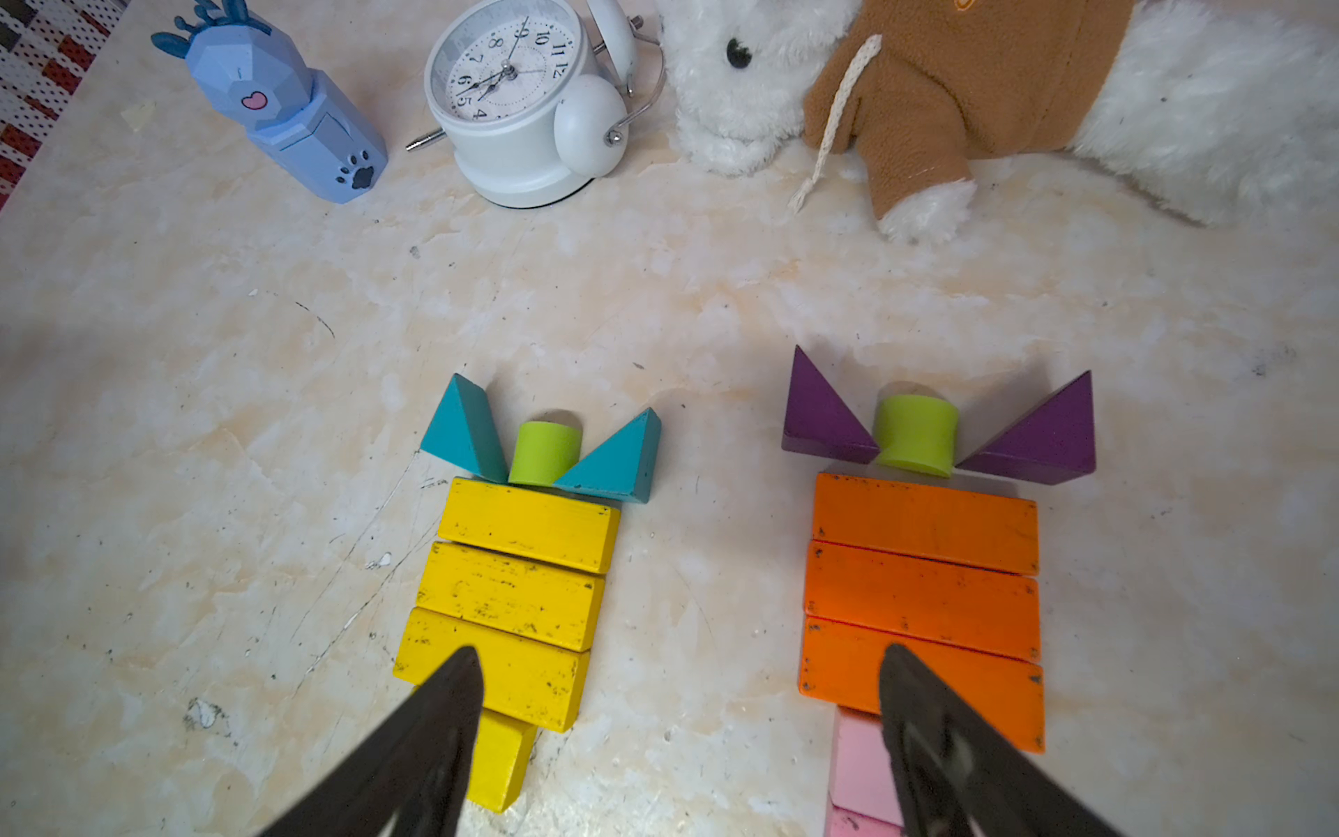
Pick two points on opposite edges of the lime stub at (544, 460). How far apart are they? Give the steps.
Actual span ≈ 3.1 cm
Edge pixels: (541, 485), (550, 422)
Apparent span = √((550 - 541)² + (485 - 422)²) = 64 px
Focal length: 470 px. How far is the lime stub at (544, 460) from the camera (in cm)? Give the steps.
Distance from the camera = focal length × actual span / apparent span = 470 × 3.1 / 64 = 22.8 cm
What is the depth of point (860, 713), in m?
0.190
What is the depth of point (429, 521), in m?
0.259
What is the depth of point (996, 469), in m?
0.207
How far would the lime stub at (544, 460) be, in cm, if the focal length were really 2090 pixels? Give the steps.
Distance from the camera = focal length × actual span / apparent span = 2090 × 3.1 / 64 = 101.2 cm
